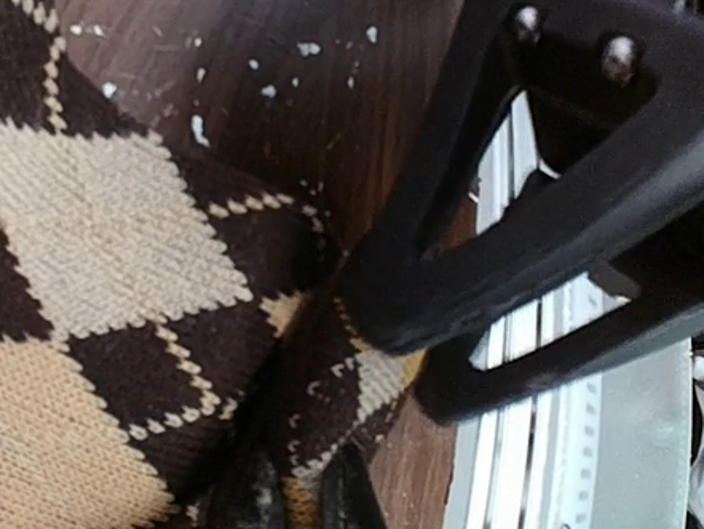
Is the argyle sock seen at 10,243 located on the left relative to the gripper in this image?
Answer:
yep
